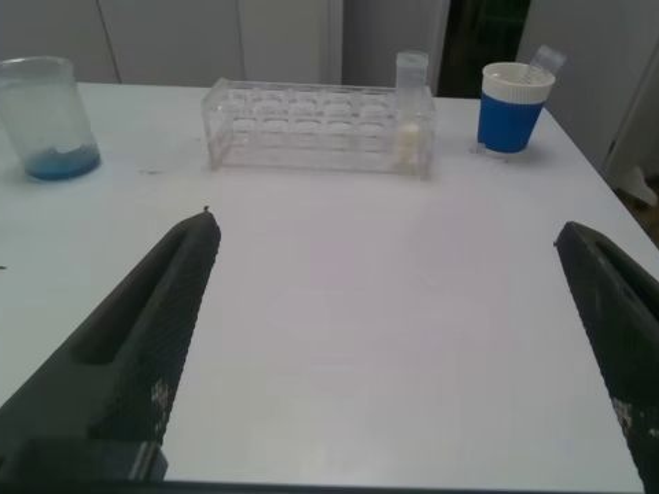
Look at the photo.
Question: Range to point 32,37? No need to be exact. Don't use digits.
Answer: one thousand three hundred seven millimetres

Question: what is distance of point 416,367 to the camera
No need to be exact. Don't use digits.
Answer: two hundred ninety-four millimetres

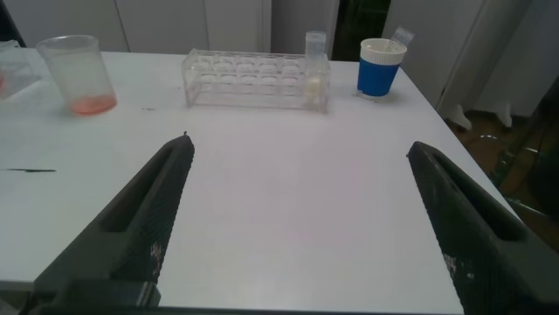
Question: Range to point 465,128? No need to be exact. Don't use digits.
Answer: one thousand seven hundred eight millimetres

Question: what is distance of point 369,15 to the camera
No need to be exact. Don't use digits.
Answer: two thousand five hundred forty-seven millimetres

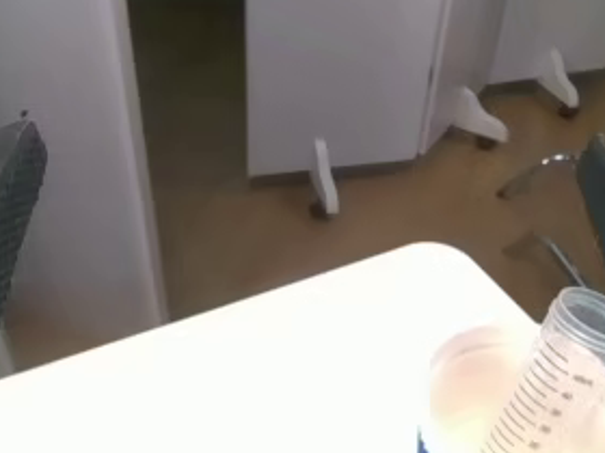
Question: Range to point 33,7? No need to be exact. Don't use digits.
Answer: eight hundred sixty-two millimetres

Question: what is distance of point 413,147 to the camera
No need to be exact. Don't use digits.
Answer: one thousand six hundred thirty millimetres

